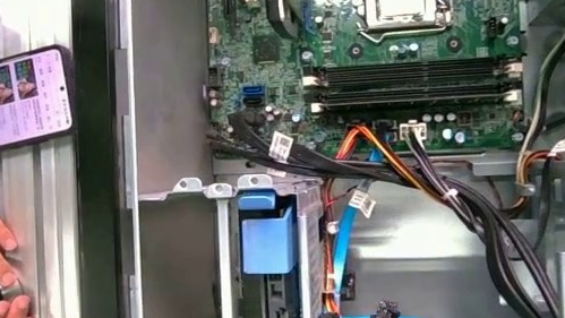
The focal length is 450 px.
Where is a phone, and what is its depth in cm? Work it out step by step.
Position in the image: (19, 105)
Edges: (8, 58), (25, 142)
Size in pixels = √((25 − 8)² + (142 − 58)²) = 86 px
Actual size ≈ 7.7 cm
Distance = focal length × actual size / size in pixels = 450 × 7.7 / 86 = 40.3 cm
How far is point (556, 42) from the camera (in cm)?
34.1
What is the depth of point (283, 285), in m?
0.219
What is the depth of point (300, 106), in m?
0.356
